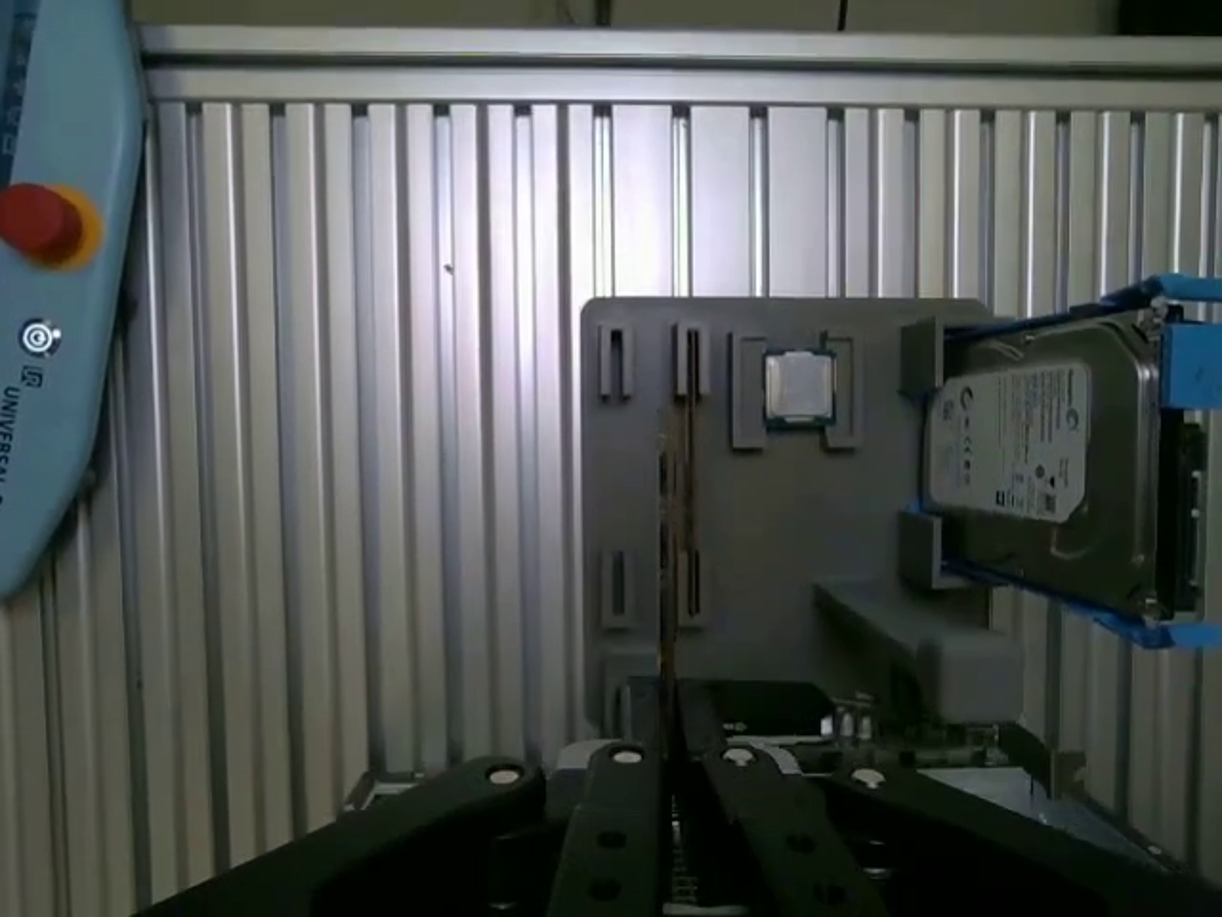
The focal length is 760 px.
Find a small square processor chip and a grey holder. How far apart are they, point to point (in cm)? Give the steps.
Small square processor chip: at (800, 388), depth ≈ 36.1 cm
Grey holder: at (764, 554), depth ≈ 37.6 cm
Offset across the image ≈ 8.3 cm
Depth offset = 37.6 - 36.1 = 1.5 cm
Straight-line distance = √(offset across the image² + depth offset²) = √(8.3² + 1.5²) = 8.4 cm
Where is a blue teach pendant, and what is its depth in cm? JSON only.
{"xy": [48, 287], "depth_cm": 32.7}
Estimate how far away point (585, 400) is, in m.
0.37
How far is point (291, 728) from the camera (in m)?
0.38
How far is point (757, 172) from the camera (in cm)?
37.5
